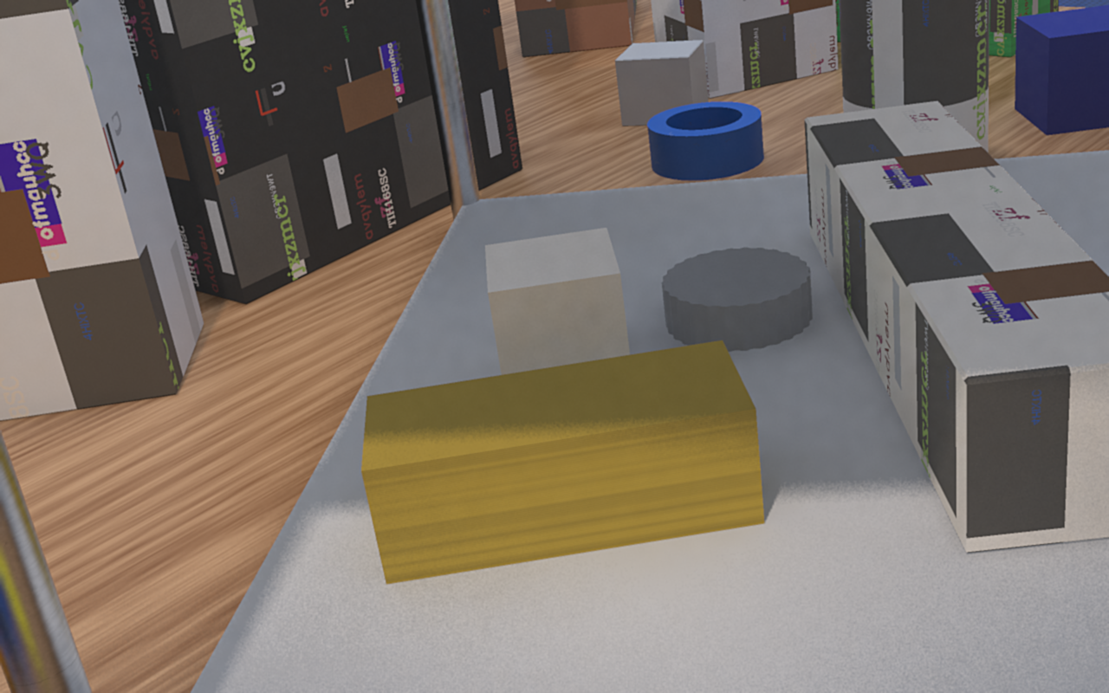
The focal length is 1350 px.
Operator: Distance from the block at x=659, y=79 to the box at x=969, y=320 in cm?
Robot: 36.0
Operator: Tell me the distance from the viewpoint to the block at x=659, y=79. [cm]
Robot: 61.9
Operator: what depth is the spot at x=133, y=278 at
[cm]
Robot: 41.3
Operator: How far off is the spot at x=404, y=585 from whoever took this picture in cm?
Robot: 29.1
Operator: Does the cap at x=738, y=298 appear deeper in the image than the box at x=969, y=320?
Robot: yes
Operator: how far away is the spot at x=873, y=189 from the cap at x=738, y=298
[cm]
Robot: 4.6
